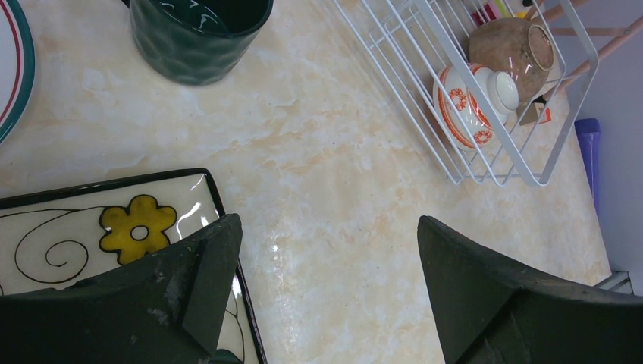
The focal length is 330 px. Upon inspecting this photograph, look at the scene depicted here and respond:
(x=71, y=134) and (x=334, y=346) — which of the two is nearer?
(x=71, y=134)

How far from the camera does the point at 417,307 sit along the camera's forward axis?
0.362 metres

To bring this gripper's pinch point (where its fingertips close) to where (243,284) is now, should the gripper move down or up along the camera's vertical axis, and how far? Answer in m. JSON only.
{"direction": "down", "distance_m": 0.059}

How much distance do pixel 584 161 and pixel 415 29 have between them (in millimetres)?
513

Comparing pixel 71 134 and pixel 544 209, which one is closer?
pixel 71 134

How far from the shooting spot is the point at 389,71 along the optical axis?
0.405 meters

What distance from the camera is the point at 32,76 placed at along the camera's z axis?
0.201 m

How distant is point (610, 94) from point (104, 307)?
87.7 centimetres

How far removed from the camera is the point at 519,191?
0.510 meters

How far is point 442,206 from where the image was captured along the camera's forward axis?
412 millimetres

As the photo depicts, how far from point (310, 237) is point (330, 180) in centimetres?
6.2

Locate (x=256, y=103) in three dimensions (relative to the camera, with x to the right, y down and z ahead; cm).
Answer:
(-6.5, -7.3, 30.4)

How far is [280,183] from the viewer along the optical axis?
30.3cm

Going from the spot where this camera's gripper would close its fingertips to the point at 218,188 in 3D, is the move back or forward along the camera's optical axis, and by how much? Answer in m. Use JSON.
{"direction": "forward", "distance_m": 0.123}

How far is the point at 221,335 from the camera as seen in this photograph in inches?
9.46

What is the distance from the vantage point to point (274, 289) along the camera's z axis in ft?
0.924

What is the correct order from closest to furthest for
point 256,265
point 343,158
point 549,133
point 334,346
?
point 256,265, point 334,346, point 343,158, point 549,133

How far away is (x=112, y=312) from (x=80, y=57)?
0.825 feet

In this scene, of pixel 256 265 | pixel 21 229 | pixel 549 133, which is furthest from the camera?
pixel 549 133

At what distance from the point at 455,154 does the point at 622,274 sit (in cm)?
52.5

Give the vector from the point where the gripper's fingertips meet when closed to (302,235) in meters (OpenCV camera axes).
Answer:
(-0.022, 0.030, 0.155)

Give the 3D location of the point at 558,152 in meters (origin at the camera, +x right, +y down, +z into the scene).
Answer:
(0.258, -0.033, 0.361)

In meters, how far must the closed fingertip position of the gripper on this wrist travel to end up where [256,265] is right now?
0.150

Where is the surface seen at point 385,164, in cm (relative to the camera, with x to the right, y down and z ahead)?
(6.7, -2.0, 37.3)

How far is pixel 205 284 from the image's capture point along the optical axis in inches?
4.25

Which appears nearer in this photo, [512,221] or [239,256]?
[239,256]

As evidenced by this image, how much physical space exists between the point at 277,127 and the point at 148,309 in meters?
0.249
